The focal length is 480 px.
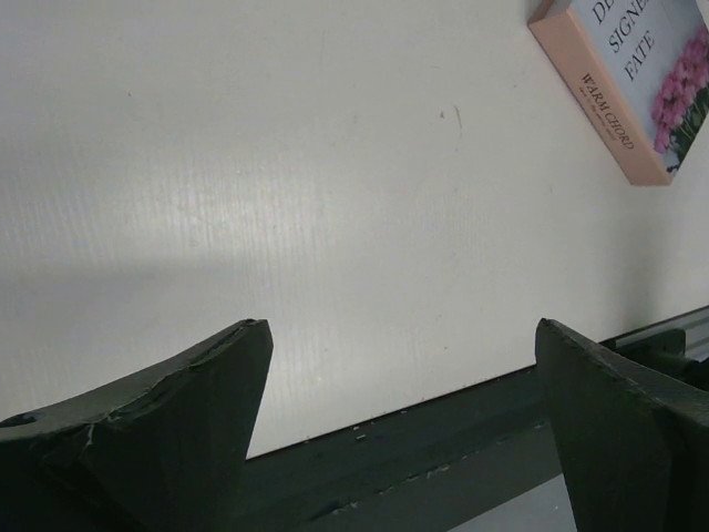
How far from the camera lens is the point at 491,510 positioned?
445 mm

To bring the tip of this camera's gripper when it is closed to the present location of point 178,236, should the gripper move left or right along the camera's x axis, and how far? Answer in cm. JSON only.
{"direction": "left", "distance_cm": 11.7}

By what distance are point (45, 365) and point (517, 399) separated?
377mm

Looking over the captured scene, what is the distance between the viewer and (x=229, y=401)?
119 mm

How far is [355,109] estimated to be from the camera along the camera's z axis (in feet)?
1.117

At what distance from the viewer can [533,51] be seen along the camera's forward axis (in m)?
0.414

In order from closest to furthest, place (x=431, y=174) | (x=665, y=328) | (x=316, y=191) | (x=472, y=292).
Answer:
(x=316, y=191)
(x=431, y=174)
(x=472, y=292)
(x=665, y=328)

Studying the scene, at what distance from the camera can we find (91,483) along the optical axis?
7.0 centimetres

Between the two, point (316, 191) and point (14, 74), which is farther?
point (316, 191)

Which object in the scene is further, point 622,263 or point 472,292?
point 622,263

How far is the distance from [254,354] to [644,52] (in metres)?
0.485

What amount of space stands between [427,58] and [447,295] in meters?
0.189

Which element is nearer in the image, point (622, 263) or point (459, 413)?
point (459, 413)

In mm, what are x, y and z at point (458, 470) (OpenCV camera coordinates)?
(92, 186, 419)

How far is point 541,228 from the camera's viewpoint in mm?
439

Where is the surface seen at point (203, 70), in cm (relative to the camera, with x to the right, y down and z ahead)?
(-9.0, -11.6, 29.3)

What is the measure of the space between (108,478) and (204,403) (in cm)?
3.2

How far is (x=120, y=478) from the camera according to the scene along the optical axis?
0.250ft

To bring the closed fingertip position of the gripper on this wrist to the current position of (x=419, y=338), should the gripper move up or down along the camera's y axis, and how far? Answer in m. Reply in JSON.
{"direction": "down", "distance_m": 0.039}

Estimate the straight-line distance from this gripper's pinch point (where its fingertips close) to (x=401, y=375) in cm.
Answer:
24.2

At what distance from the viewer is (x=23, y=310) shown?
265mm

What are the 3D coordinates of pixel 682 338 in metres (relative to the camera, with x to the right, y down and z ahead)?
(0.418, 0.093, 0.563)

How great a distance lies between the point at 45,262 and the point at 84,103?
0.087 meters

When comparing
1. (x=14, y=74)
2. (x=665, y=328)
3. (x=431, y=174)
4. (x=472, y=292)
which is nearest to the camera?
(x=14, y=74)

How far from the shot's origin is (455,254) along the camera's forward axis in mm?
394

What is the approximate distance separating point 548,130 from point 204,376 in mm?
419

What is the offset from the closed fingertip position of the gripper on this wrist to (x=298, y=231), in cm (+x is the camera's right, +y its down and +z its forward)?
(-5.1, -4.5, 18.2)
